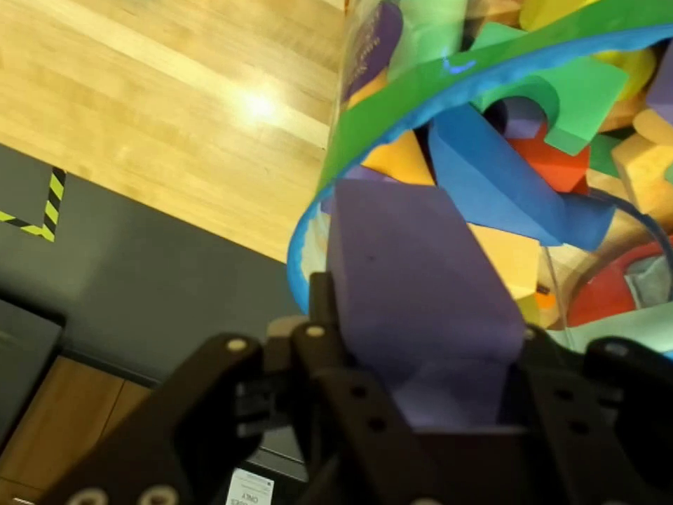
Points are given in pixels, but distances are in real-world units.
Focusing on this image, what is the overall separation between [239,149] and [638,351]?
484 millimetres

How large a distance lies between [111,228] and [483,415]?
2.060m

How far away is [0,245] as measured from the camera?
2051 mm

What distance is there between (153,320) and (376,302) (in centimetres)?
240.4

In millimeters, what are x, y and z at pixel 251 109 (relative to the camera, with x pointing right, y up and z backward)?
(-87, 146, -520)

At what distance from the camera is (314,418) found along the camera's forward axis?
0.340 feet

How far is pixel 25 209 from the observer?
192.1 centimetres

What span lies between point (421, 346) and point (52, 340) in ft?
8.428

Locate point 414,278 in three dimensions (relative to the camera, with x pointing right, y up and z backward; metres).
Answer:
(0.019, -0.007, -0.130)

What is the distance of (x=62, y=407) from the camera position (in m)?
2.288

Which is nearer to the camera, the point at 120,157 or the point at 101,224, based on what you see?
the point at 120,157

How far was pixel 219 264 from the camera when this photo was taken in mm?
2066

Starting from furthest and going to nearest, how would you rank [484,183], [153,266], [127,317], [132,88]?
[127,317]
[153,266]
[132,88]
[484,183]

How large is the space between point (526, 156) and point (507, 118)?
3.5cm

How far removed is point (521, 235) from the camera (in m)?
0.354

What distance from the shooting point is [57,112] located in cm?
52.8

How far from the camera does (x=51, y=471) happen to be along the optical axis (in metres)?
2.130

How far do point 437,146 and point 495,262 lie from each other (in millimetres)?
95

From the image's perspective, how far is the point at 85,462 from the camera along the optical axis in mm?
81

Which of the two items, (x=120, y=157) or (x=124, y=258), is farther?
(x=124, y=258)

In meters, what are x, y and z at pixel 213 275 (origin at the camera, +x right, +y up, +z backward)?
(-0.516, -0.098, -2.120)

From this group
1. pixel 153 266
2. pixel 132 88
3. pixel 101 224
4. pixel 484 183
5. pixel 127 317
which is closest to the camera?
pixel 484 183

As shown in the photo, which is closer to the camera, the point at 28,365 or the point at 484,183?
the point at 484,183
